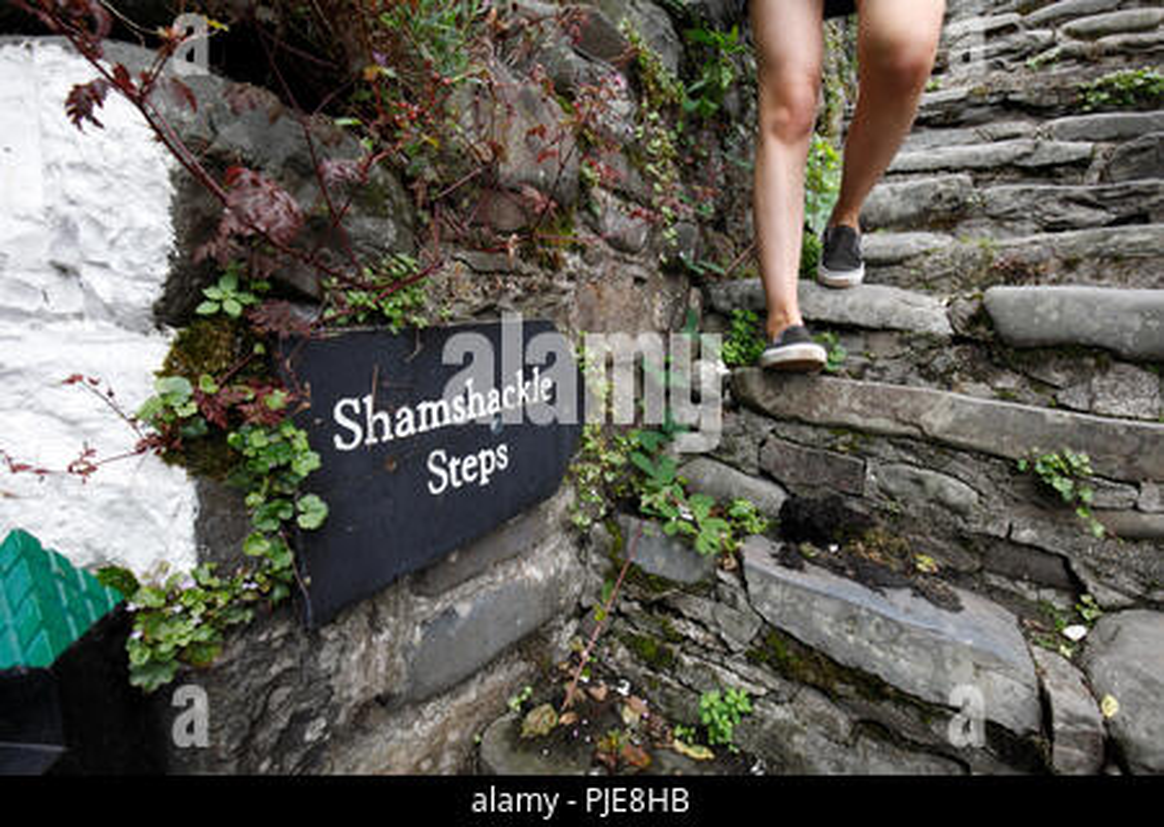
distance from the red-tinged leaf seen at (259, 208) to the spot at pixel (1017, 562): 51.1 inches.
the sneaker sole seen at (795, 357)-the red-tinged leaf seen at (259, 208) closer to camera: The red-tinged leaf.
the spot at pixel (1017, 562) depth from viewpoint: 39.3 inches.
camera depth of the weathered stone seen at (901, 637): 36.1 inches.
